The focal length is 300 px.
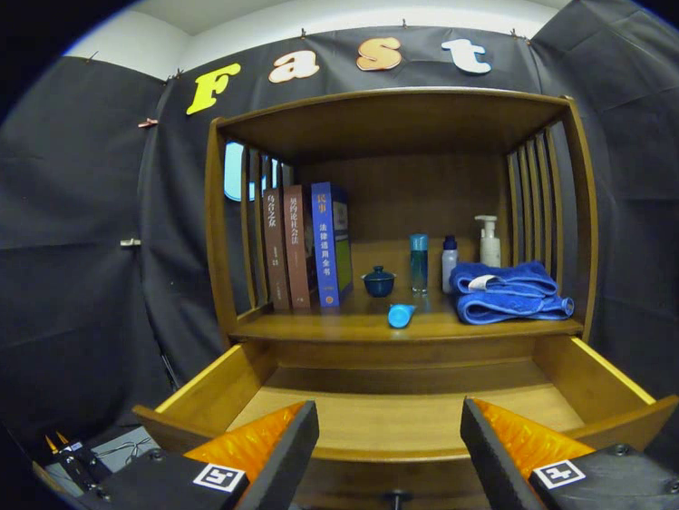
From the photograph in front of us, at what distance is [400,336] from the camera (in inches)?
14.82

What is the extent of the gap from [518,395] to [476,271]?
241 mm

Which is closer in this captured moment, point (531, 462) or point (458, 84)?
point (531, 462)

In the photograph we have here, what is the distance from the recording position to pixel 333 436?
29.5 centimetres

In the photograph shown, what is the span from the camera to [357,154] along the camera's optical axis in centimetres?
64.4

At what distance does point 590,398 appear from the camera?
0.713 feet

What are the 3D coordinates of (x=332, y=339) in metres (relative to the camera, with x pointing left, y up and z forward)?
(0.012, -0.130, 0.387)

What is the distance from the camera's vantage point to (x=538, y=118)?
0.337 meters

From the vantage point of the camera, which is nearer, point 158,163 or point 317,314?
point 317,314

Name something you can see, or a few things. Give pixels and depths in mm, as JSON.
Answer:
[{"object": "dark blue lidded cup", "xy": [377, 282], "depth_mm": 592}, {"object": "white pump bottle", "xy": [489, 242], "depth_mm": 555}, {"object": "folded blue towel", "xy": [513, 285], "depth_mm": 387}, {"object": "countertop", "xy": [346, 327], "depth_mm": 434}]

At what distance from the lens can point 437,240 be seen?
66.8 centimetres

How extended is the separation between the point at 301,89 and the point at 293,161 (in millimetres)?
611

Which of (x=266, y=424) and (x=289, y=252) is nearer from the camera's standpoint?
(x=266, y=424)

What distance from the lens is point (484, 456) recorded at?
0.077m

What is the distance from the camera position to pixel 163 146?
1.122 metres

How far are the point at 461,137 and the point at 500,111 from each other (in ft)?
0.504

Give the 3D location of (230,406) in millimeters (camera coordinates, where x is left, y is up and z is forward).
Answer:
(162, -230, 344)

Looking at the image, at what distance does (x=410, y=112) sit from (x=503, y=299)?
34.5 centimetres
